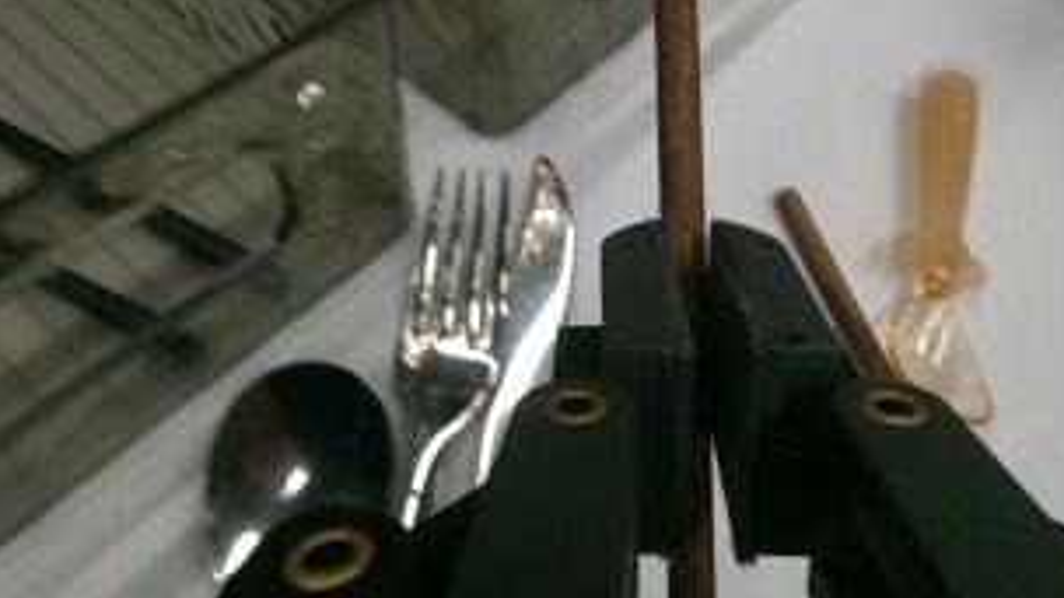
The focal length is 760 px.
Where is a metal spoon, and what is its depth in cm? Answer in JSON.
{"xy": [302, 445], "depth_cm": 14.9}
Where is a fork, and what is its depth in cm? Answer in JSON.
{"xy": [446, 361], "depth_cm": 18.0}
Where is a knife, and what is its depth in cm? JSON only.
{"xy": [540, 271], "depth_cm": 19.9}
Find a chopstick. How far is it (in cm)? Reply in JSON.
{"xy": [813, 246], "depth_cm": 21.5}
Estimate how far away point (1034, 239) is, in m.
0.23
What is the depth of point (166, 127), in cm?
11.8
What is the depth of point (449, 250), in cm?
19.9
